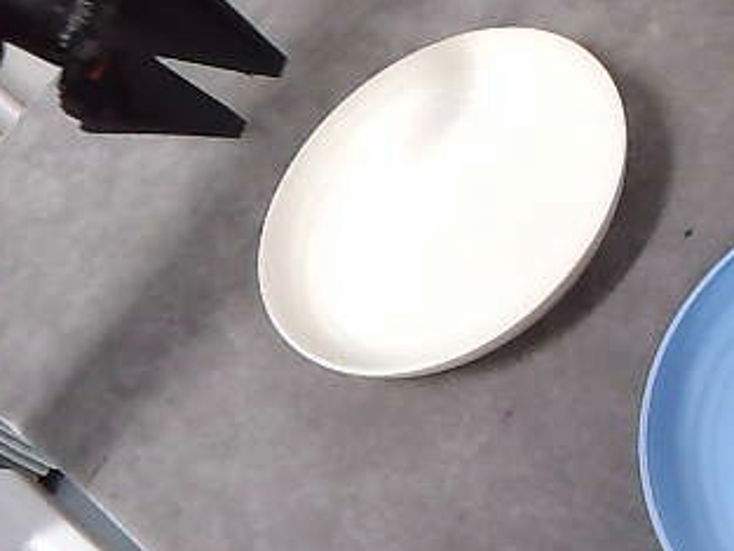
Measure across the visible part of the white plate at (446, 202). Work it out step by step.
Physical span ≈ 19.6 cm
Opposite edges: (297, 354), (594, 57)
Apparent span = √((594 - 297)² + (354 - 57)²) = 420 px
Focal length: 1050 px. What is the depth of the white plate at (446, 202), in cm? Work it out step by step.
Distance from the camera = focal length × physical span / apparent span = 1050 × 19.6 / 420 = 49.0 cm
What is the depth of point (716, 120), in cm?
47.5
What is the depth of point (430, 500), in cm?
45.2
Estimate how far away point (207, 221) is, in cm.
62.5
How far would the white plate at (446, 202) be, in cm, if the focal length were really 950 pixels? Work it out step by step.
Distance from the camera = focal length × physical span / apparent span = 950 × 19.6 / 420 = 44.3 cm
